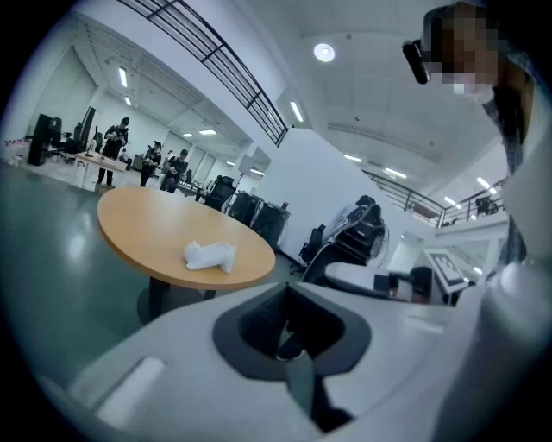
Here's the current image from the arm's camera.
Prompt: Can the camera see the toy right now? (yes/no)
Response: yes

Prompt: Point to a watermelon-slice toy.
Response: I can't spot any watermelon-slice toy.

